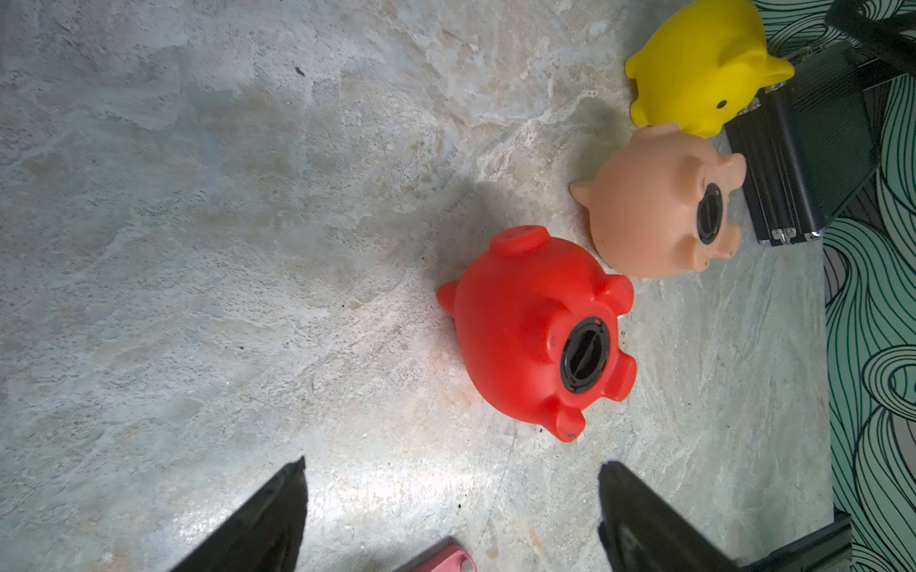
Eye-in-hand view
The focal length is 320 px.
1. If a hand at the photo's centre retreats from the peach pig near <658, 213>, does it go left or right?
A) left B) right
A)
2. Suppose someone stood far beyond both objects, looking straight back toward the camera. Which would be farther from them, the peach pig near <658, 213> or the red pig near <540, 331>?
A) the red pig B) the peach pig
A)
3. If I slice the image with a vertical cut through the gripper, which piece, left or right, would contain the red pig near <540, 331>?
A) left B) right
B)
